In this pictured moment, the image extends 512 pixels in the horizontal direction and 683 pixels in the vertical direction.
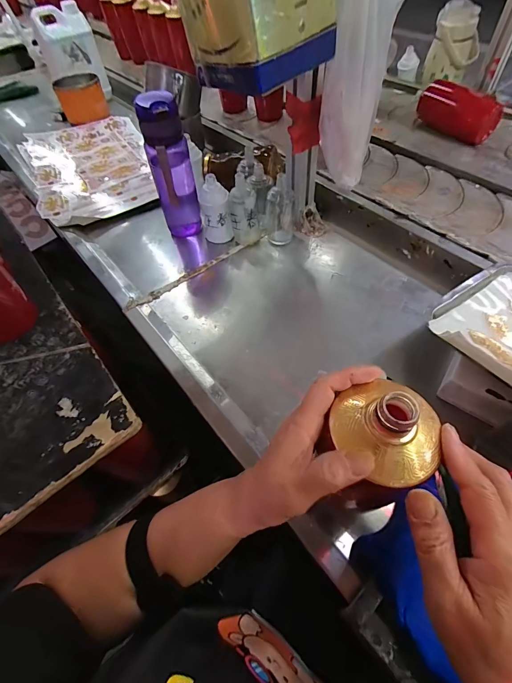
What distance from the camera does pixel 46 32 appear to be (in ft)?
2.770

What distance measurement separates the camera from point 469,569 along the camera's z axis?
0.180m

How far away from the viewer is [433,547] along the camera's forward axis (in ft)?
0.609

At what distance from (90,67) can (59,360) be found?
1037 millimetres

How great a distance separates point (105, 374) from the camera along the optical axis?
377mm

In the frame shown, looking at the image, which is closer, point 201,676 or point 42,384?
point 201,676

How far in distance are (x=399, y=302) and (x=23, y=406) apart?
0.537 metres

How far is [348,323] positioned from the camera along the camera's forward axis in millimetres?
502

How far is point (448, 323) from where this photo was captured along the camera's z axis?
408 millimetres

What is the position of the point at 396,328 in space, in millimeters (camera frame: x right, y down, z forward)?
(214, -20, 482)

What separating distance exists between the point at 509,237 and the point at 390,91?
609 mm

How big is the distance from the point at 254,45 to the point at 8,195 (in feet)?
3.844

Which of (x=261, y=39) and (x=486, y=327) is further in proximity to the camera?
(x=486, y=327)

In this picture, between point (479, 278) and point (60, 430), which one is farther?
point (479, 278)

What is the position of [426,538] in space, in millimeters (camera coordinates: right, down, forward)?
(102, 118, 189)

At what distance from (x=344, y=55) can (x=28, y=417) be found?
21.84 inches

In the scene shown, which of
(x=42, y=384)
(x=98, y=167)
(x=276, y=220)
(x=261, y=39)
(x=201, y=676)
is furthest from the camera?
(x=98, y=167)

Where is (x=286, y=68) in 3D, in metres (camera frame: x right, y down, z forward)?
(0.035, -0.315, 0.365)

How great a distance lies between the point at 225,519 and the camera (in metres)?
0.239

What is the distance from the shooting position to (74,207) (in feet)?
2.284

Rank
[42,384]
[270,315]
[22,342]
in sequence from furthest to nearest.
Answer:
[270,315]
[22,342]
[42,384]

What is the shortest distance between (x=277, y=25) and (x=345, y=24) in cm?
9.4

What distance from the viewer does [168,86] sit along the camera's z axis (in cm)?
69.3
